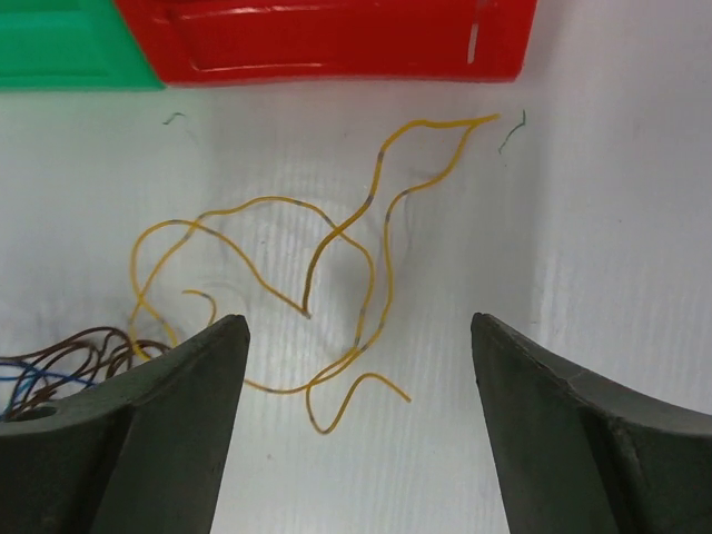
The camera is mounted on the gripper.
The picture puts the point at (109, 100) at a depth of 203 mm.
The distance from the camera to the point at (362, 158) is 187 mm.
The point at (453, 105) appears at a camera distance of 178 mm.
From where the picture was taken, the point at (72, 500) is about 61 mm away.
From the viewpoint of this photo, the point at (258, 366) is 209 mm away.
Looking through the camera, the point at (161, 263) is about 210 mm away.
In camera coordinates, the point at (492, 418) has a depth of 125 mm.
